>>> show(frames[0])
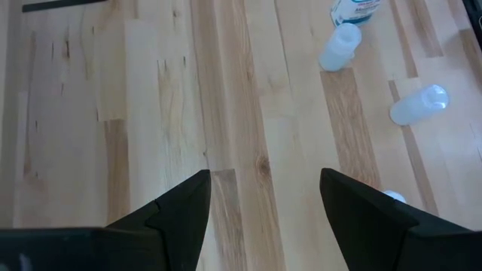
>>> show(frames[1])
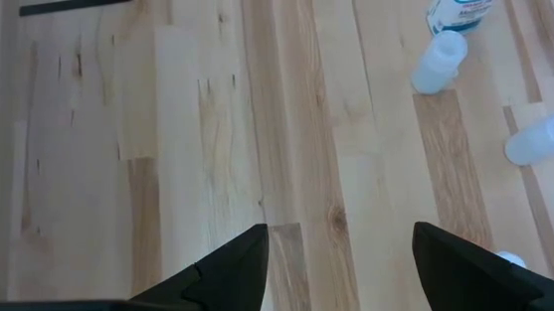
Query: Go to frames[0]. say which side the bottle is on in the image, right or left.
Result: Right
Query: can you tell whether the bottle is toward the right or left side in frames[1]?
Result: Right
